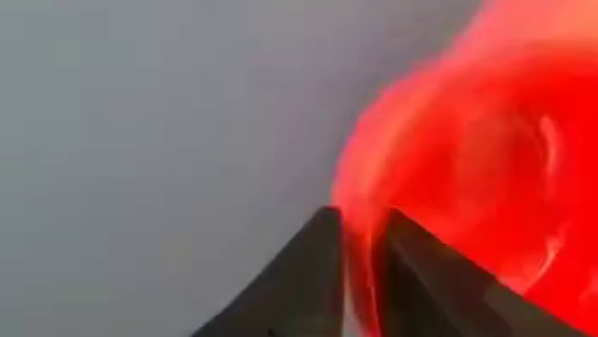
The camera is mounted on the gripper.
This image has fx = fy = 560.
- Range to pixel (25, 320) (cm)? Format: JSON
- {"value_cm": 16.8}
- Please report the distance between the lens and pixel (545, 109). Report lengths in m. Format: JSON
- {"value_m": 0.125}
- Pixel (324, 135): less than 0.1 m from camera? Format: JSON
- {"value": false}
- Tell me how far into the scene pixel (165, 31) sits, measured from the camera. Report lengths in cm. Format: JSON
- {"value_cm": 14.3}
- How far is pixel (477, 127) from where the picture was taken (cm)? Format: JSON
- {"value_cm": 12.7}
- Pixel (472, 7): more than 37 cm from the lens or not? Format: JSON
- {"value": false}
